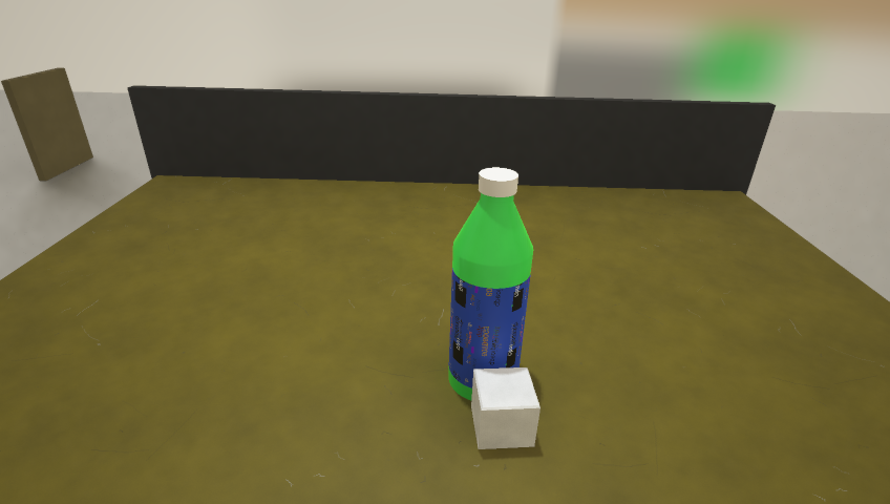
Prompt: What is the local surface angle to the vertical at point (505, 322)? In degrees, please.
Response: 0°

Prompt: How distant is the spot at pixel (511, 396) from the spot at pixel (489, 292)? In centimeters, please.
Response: 8.4 centimeters

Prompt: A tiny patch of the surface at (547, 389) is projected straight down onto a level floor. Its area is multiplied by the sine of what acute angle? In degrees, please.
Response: 90°

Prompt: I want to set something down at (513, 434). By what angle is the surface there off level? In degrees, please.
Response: 90°

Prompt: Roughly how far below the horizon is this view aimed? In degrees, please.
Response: 29°

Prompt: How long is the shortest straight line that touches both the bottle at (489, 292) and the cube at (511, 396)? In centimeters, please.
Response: 0.5 centimeters

